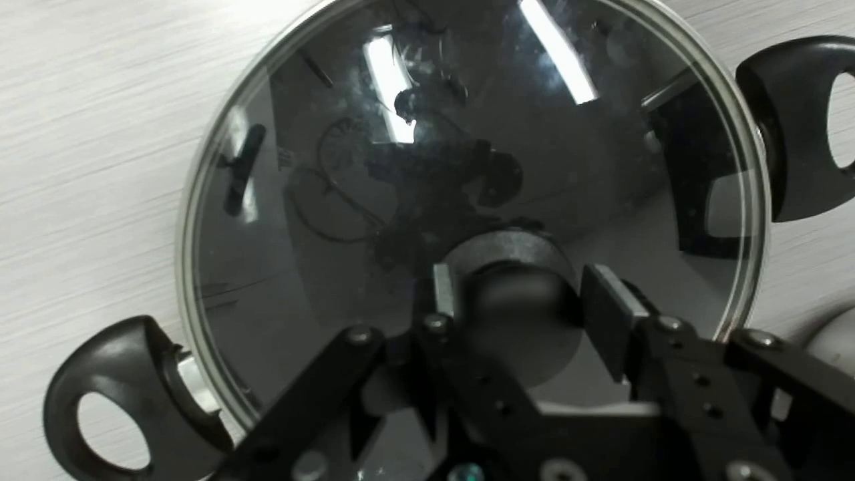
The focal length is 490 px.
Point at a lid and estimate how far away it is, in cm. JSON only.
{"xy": [431, 122], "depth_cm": 20.1}
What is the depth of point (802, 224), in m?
0.35
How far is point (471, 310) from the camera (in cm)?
16.1
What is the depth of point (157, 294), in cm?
31.7
